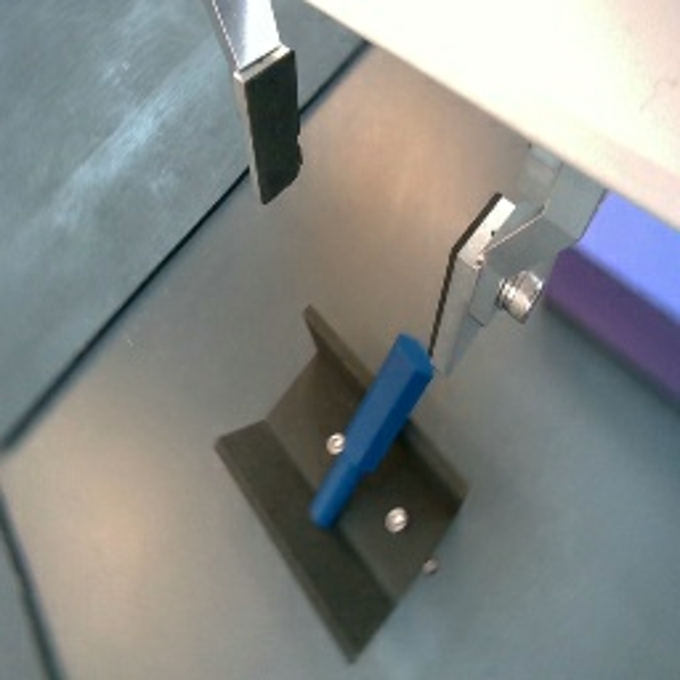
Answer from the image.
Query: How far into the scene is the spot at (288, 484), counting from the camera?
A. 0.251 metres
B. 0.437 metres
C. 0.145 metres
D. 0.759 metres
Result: A. 0.251 metres
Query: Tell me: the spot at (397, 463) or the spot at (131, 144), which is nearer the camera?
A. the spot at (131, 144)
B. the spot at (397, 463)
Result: B. the spot at (397, 463)
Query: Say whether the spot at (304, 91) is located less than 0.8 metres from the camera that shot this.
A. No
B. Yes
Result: B. Yes
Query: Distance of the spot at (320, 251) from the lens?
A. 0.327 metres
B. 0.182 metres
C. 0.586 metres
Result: A. 0.327 metres
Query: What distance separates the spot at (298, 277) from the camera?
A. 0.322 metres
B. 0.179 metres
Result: A. 0.322 metres
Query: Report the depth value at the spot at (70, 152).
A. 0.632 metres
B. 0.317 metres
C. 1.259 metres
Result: B. 0.317 metres
